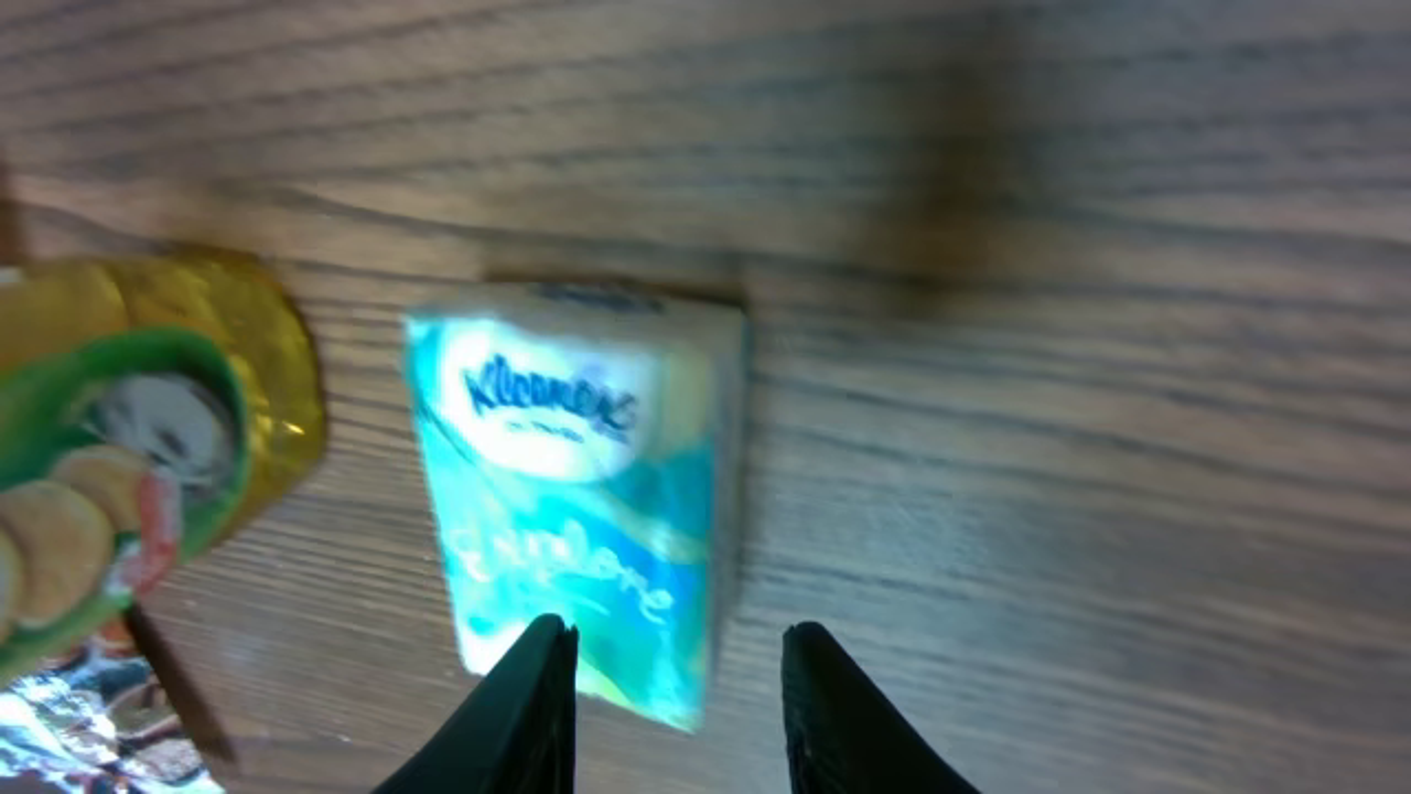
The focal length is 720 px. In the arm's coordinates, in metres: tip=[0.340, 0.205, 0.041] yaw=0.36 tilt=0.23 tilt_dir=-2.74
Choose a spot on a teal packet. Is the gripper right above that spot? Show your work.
Teal packet: at (576, 382)
Spot straight below the gripper: (750, 494)
Offset right in the picture ≈ -0.024 m
Offset up in the picture ≈ 0.027 m
Picture right, in the arm's axes = (cos(yaw), sin(yaw)) = (cos(0.36), sin(0.36)) = (0.936, 0.352)
Picture up, in the arm's axes = (-sin(yaw), cos(yaw)) = (-0.352, 0.936)
Move = offset right · picture right + offset up · picture up = -0.024 · (0.936, 0.352) + 0.027 · (-0.352, 0.936) = (-0.032, 0.017) m
New position = tip + move = (0.340, 0.205) + (-0.032, 0.017) = (0.308, 0.222) m
Distance to move = √((-0.032)² + 0.017²) = 0.036 m
Lined up (within 0.02 m)? 0.036 ≥ 0.02, so no
